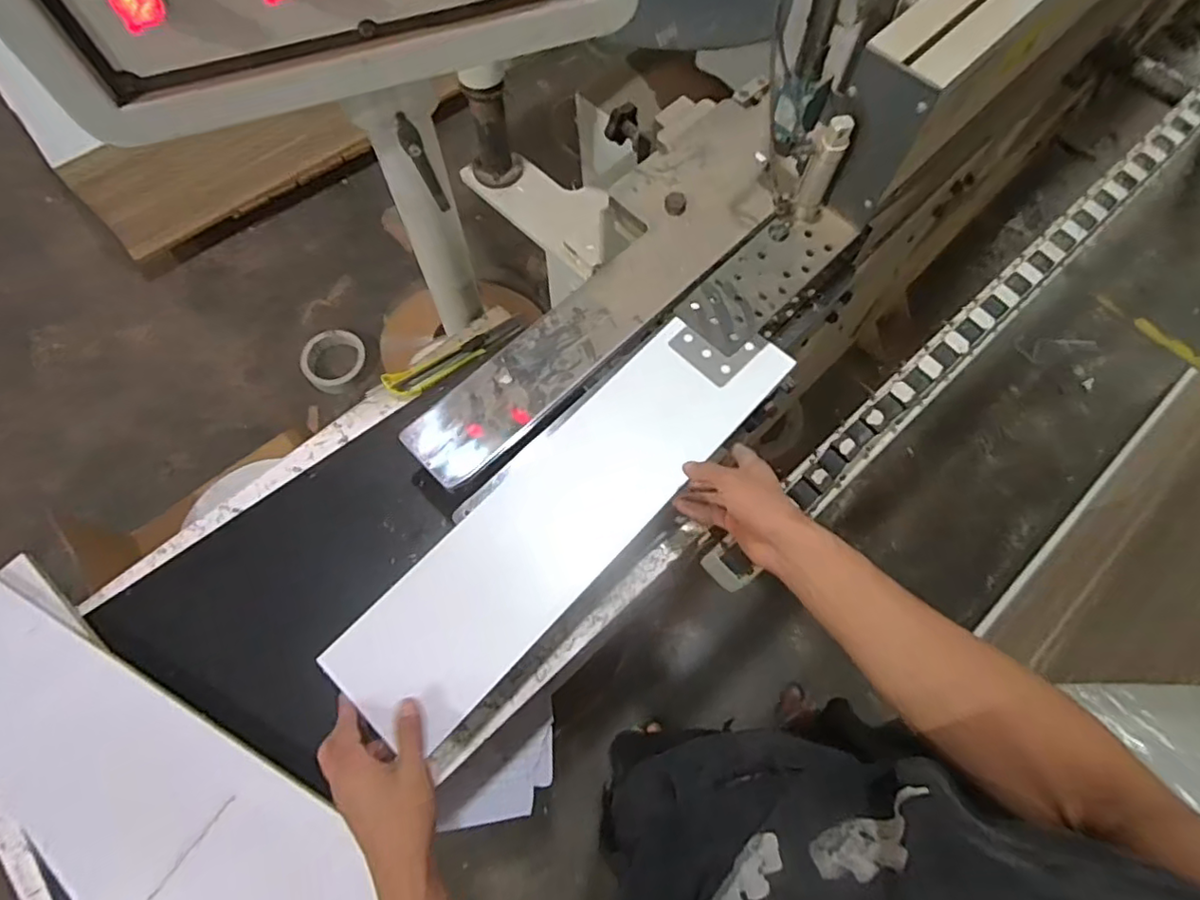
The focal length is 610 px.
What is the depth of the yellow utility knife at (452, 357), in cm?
79.1
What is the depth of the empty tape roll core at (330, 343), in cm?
179.0
